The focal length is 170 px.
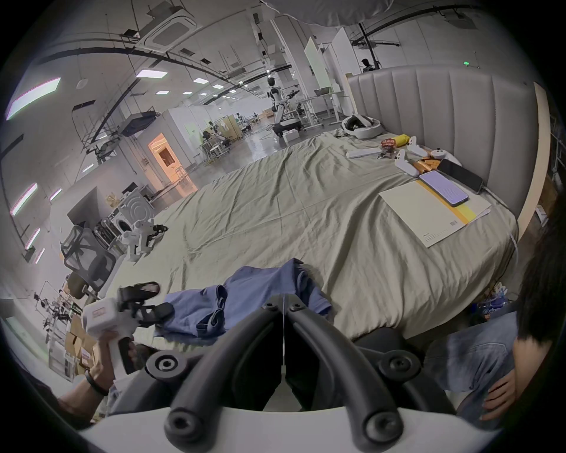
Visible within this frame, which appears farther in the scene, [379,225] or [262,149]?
[262,149]

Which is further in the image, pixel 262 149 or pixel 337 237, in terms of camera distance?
pixel 262 149

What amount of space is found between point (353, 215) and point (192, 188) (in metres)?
4.328

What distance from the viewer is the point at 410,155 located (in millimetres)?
485

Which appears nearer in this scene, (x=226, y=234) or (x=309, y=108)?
(x=226, y=234)

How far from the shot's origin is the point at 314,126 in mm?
3440

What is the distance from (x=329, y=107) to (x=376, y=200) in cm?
530.5

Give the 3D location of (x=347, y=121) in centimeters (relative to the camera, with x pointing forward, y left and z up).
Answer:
(83.0, -38.2, 63.1)

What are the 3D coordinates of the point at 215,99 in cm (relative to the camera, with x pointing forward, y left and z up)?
(559.3, 294.2, 556.0)

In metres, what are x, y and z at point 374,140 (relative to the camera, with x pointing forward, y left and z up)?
(0.673, -0.445, 0.422)

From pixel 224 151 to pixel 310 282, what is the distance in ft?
19.998

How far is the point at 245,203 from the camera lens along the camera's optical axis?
662 millimetres

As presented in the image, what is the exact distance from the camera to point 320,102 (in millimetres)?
4240

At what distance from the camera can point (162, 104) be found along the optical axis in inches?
187.64

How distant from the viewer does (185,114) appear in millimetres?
5613

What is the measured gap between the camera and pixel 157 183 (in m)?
6.080

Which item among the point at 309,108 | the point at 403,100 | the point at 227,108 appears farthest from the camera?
the point at 227,108

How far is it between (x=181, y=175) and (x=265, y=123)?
418.5 centimetres

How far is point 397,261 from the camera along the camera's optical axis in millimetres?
270

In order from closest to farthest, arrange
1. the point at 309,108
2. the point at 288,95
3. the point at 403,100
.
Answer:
the point at 403,100 < the point at 288,95 < the point at 309,108

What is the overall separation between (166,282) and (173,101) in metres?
8.549

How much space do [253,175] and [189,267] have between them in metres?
0.581

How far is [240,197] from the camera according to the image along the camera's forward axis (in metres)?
0.721
